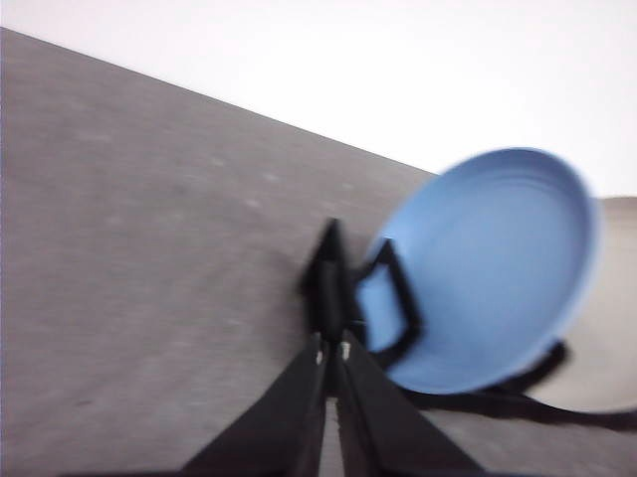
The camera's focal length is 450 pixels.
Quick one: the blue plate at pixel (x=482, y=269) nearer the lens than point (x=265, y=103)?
yes
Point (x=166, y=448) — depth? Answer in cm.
26 cm
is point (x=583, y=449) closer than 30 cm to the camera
no
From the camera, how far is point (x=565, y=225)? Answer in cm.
30 cm
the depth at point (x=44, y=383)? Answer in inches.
10 in
